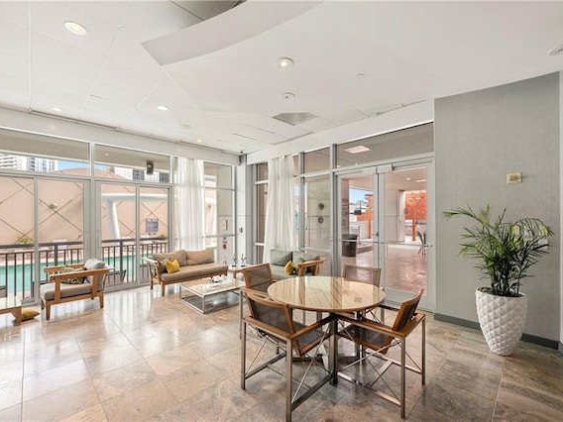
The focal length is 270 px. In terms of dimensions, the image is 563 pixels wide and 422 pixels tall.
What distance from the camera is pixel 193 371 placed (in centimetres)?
263

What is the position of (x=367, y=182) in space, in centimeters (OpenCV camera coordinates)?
(163, -54, 506)

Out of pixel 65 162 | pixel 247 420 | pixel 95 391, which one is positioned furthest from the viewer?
pixel 65 162

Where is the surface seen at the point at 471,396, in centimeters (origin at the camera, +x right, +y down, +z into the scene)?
(159, 155, 222)

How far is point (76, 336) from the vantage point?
11.2ft

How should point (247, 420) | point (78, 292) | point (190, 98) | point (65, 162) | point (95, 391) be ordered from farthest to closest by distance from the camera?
point (65, 162)
point (78, 292)
point (190, 98)
point (95, 391)
point (247, 420)

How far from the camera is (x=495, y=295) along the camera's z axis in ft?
9.46

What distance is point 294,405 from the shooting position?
202 cm

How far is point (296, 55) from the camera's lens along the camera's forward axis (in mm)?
2463

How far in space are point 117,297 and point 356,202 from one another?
4.89 metres

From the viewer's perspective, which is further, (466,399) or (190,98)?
(190,98)

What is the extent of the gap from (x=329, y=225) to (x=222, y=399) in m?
3.99

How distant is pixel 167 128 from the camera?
5.46 m

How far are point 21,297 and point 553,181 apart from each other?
8.07 m

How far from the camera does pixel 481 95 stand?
352cm

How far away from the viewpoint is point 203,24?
2199 mm

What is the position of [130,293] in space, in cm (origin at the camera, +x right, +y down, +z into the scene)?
(-298, 163, 532)

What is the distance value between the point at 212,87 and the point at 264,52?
969 mm

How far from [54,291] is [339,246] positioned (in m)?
4.85

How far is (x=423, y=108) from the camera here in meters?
4.13

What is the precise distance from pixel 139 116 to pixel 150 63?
6.36 feet

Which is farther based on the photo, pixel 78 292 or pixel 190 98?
pixel 78 292

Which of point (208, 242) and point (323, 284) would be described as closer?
point (323, 284)
